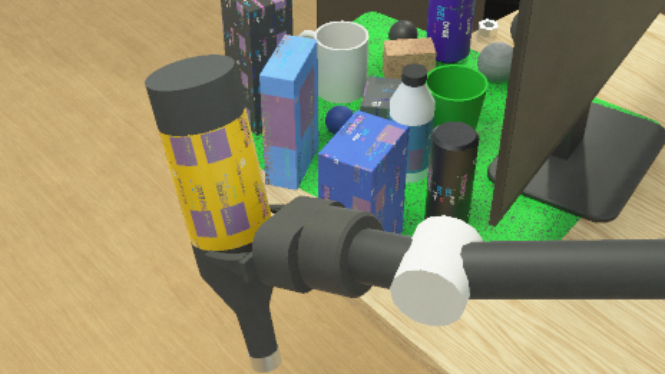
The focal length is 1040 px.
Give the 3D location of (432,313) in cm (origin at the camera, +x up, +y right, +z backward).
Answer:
(-9.5, 7.5, -78.4)

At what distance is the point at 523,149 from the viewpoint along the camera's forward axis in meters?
1.095

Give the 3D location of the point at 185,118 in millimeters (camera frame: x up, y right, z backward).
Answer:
(55, -118, -834)

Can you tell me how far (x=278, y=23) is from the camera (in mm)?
1296

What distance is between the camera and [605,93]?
57.17 inches

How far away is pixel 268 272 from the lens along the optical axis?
2.790 ft

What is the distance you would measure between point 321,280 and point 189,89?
0.185 meters

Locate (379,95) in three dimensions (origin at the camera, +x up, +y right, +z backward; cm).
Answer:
(12.3, 6.2, -140.7)

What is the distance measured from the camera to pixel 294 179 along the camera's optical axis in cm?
128.4

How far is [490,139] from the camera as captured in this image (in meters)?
1.374

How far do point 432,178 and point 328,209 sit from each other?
1.195 feet

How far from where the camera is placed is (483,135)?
1.381 m

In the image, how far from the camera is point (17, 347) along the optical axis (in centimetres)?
205.0

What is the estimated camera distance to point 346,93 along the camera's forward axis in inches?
56.18
